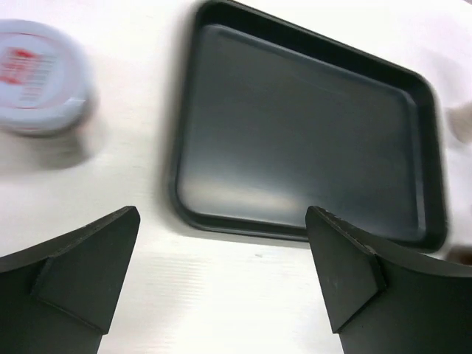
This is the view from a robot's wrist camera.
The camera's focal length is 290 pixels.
- I want to know the distance between the gripper fingertips and the black tray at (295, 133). I need it in inches. Round it. Spell it out.
- Eight inches
- lateral offset of the red-marked lidded bottle from the gripper fingers in inches? Round it. Spell it out.
- Left four inches
- How far in front of the end effector tip, along its axis, is the red-marked lidded bottle in inches? Round it. Spell it out.
- Two inches
